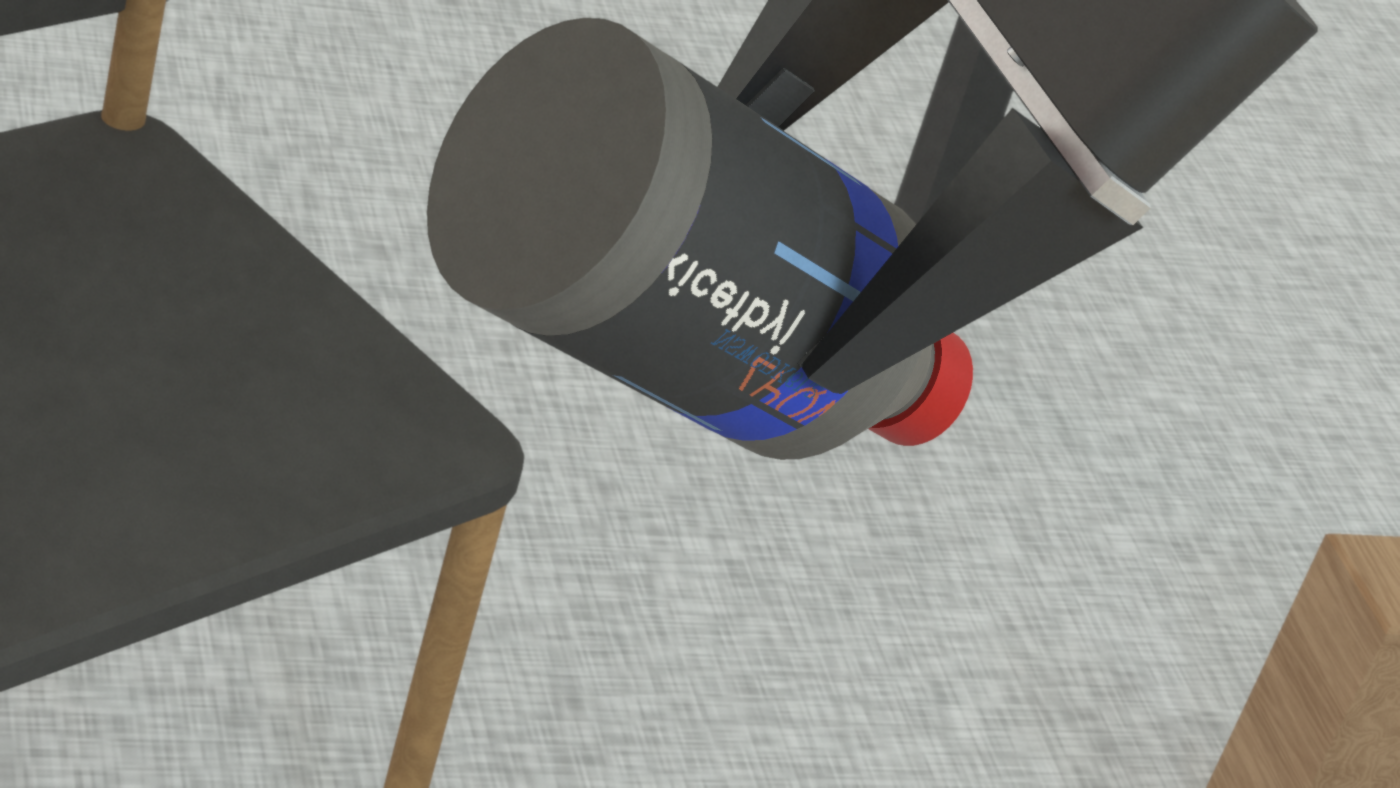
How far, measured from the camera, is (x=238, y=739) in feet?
7.285

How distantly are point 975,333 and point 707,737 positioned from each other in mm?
695

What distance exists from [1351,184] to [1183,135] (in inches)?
110.35

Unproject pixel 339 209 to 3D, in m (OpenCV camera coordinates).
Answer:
(-0.328, -0.168, 2.810)

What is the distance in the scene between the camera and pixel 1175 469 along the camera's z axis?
281.2 centimetres

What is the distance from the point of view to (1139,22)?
622 millimetres

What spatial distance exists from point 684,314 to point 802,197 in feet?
0.126

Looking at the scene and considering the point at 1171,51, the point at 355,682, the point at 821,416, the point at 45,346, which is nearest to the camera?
the point at 1171,51

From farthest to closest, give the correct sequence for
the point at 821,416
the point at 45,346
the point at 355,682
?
the point at 355,682
the point at 45,346
the point at 821,416

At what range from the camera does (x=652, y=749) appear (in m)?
2.324

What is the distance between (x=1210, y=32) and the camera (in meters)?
0.611

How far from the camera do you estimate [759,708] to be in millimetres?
2394

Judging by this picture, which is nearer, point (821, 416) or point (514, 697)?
point (821, 416)

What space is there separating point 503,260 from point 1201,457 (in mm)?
2264

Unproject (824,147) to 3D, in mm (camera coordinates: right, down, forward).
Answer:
(126, -250, 3126)

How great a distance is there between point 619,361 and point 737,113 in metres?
0.057

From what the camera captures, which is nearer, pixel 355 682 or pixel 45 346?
pixel 45 346

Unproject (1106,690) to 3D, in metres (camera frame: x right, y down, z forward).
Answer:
(0.332, 0.242, 2.522)

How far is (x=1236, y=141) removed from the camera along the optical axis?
3.365 meters

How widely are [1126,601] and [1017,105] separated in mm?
832

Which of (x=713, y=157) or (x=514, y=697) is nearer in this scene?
(x=713, y=157)

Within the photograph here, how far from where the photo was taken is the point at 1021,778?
2.405 m

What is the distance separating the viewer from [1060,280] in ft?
9.946
